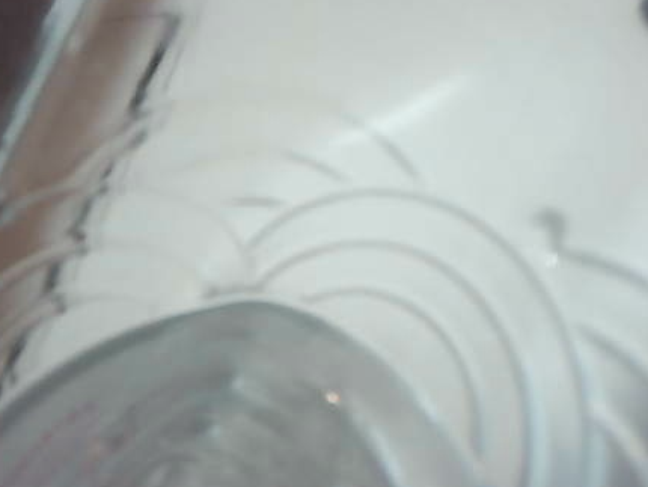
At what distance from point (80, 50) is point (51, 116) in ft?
0.16

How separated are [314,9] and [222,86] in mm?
59

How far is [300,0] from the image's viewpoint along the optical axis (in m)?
0.32

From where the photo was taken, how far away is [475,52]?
0.24 m

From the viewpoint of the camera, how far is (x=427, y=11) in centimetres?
26.3

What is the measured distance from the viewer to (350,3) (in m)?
0.30

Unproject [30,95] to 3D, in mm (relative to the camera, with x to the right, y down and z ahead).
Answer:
(-198, -100, 462)

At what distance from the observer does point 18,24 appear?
0.44 m

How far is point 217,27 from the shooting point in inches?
14.11

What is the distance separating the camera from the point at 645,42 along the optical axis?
0.656 feet

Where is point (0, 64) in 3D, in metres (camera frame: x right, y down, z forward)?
(-0.206, -0.114, 0.437)

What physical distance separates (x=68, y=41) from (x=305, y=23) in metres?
0.24

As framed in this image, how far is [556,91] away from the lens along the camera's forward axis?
8.37 inches

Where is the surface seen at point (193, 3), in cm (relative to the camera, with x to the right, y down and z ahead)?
(-7.3, -13.3, 38.6)

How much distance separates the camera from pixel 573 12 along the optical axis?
219 mm

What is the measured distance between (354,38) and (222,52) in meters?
0.09
